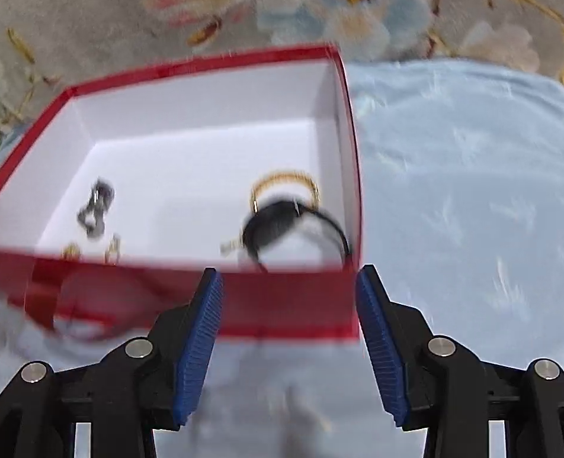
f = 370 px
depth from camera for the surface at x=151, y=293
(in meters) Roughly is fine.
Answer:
0.21 m.
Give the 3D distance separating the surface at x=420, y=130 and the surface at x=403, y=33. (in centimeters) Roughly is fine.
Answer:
15 cm.
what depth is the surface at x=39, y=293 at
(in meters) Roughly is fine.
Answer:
0.22 m.
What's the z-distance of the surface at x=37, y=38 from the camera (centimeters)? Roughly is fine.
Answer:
38 cm.
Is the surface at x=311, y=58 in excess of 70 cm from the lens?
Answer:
No.
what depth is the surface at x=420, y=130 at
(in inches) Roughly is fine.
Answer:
14 in.
